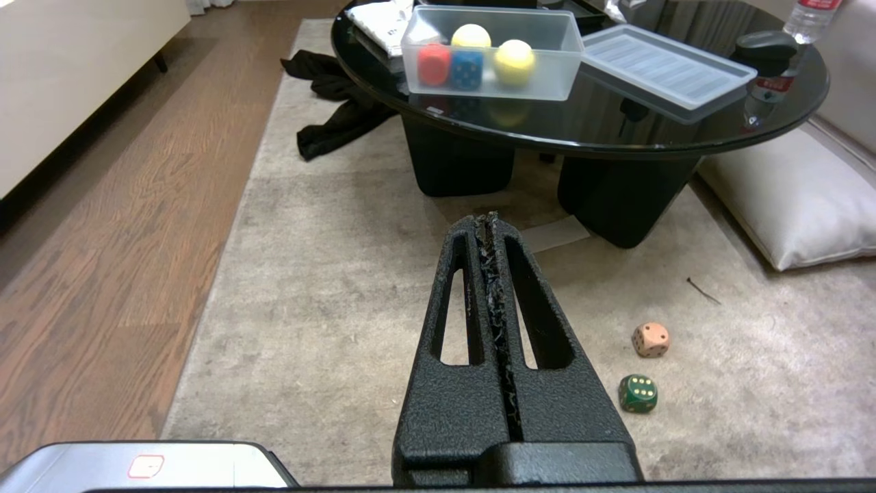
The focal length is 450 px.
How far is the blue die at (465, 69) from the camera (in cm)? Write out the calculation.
Actual span ≈ 5.4 cm
Edge pixels: (464, 89), (468, 50)
Apparent span = √((468 − 464)² + (89 − 50)²) = 39 px
Depth = focal length × actual span / apparent span = 450 × 5.4 / 39 = 62.3 cm
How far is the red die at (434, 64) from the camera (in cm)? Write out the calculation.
Actual span ≈ 5.6 cm
Edge pixels: (434, 44), (434, 85)
Apparent span = 85 − 44 = 41 px
Depth = focal length × actual span / apparent span = 450 × 5.6 / 41 = 61.5 cm
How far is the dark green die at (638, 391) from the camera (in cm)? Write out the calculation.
Actual span ≈ 6.2 cm
Edge pixels: (638, 374), (638, 412)
Apparent span = 412 − 374 = 38 px
Depth = focal length × actual span / apparent span = 450 × 6.2 / 38 = 73.4 cm
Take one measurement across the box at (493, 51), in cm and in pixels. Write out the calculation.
Actual span ≈ 24.2 cm
Edge pixels: (402, 47), (580, 56)
Apparent span = √((580 − 402)² + (56 − 47)²) = 178 px
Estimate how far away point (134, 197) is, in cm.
114.7
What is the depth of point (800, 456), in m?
0.70
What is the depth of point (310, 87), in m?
1.58
